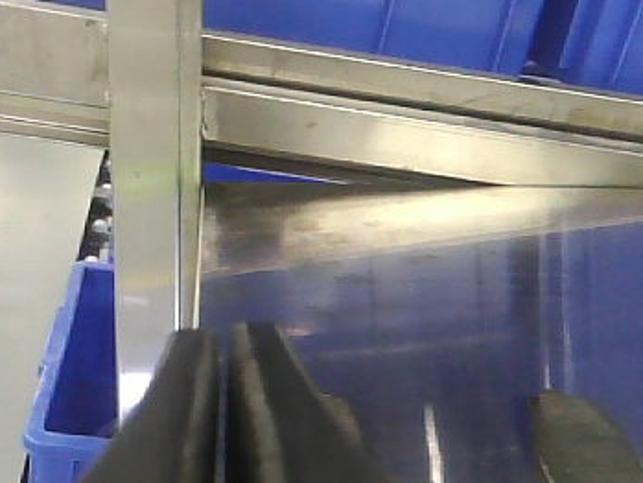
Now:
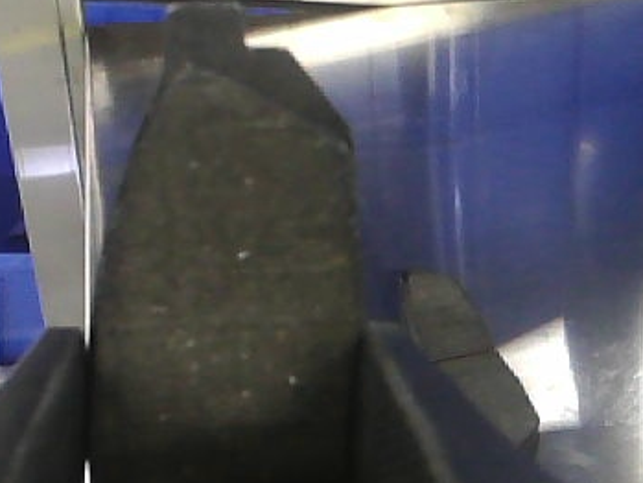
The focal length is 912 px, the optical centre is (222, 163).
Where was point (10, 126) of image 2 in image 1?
[117, 276]
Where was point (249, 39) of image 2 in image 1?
[362, 201]
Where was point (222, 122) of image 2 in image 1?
moved
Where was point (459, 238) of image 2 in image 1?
[591, 374]
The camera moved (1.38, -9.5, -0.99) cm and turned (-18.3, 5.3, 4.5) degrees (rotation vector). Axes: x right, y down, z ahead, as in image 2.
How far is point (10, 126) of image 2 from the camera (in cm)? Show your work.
Same point in image 1: (117, 276)
Lens distortion: small
Without the rotation = (117, 276) rotated by (18.3, -5.3, -4.5) degrees = (26, -7)
Shift in y = -7 - 126 = -133 px
Pixels from centre = -7 - 163 = -170 px
Depth = (focal length * move down - pixels from centre * move ahead) / shift = (912 * (-9.5) - (-170) * (-0.99)) / (-133) = (-8664 - 168.3) / (-133) = -8832.3 / (-133) = 66.4 cm
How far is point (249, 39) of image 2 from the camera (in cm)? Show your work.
Same point in image 1: (362, 201)
Lens distortion: small
Without the rotation = (362, 201) rotated by (18.3, -5.3, -4.5) degrees = (271, -104)
Shift in y = -104 - 39 = -143 px
Pixels from centre = -104 - 163 = -267 px
Depth = (focal length * move down - pixels from centre * move ahead) / shift = (912 * (-9.5) - (-267) * (-0.99)) / (-143) = (-8664 - 264.33) / (-143) = -8928.33 / (-143) = 62.4 cm
